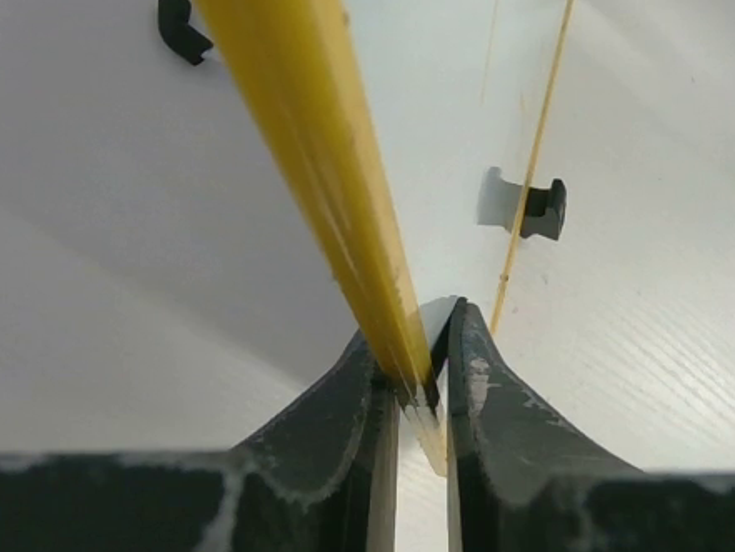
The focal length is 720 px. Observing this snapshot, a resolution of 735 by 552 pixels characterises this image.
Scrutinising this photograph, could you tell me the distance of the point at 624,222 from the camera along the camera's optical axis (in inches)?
13.18

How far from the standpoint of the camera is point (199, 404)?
0.229m

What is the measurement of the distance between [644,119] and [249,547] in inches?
14.56

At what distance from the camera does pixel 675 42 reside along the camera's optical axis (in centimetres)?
38.7

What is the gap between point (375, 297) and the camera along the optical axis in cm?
8.6

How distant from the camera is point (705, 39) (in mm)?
402

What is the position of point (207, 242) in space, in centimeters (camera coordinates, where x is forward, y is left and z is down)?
(24.1, 5.2, -1.1)

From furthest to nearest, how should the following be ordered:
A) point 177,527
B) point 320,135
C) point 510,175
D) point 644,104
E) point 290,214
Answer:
point 644,104
point 510,175
point 290,214
point 320,135
point 177,527

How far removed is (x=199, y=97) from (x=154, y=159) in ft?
0.093

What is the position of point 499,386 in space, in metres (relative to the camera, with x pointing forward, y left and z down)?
(0.099, -0.018, 0.015)

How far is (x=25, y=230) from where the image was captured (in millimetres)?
218

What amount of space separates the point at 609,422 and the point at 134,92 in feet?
0.742

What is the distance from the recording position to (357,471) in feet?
0.237

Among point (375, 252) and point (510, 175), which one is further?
point (510, 175)

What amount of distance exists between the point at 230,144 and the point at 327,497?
8.79 inches

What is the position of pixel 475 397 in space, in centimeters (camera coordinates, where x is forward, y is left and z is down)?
(9.4, -1.4, 1.6)

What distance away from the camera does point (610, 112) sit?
0.348 meters

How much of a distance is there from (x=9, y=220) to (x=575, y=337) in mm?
216

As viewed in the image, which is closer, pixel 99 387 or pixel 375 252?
pixel 375 252

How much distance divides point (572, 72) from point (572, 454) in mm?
301

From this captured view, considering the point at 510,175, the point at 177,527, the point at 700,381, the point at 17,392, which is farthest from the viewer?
the point at 700,381

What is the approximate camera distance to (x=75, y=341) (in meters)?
0.217

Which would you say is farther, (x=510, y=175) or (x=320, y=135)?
(x=510, y=175)
